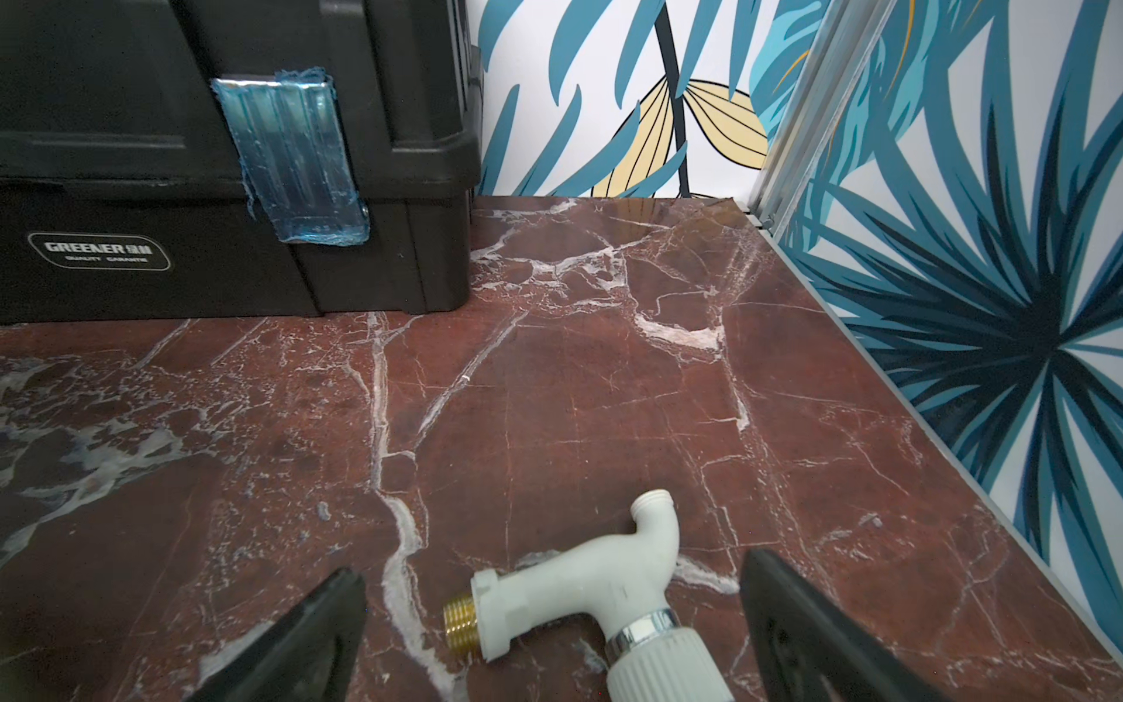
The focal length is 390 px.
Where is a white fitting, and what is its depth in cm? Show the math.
Pixel: (610, 578)
Endpoints: (479, 635), (679, 541)
Span in pixels = sqrt((679 - 479)^2 + (635 - 541)^2) = 221 px
Physical span ≈ 8.8 cm
Distance from the camera = focal length * physical span / span in pixels = 390 * 8.8 / 221 = 15.5 cm
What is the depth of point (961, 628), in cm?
17.3
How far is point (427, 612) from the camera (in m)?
0.163
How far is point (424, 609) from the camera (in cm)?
16.4
